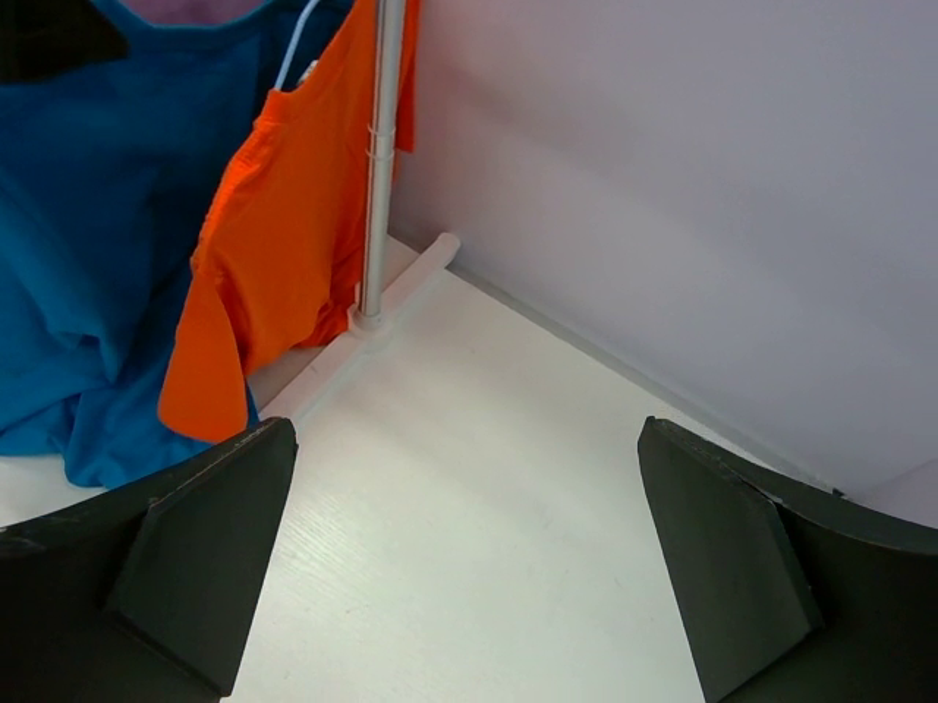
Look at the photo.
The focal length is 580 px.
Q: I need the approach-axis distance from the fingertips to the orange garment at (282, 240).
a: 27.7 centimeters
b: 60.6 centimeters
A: a
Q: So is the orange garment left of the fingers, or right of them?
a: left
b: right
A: a
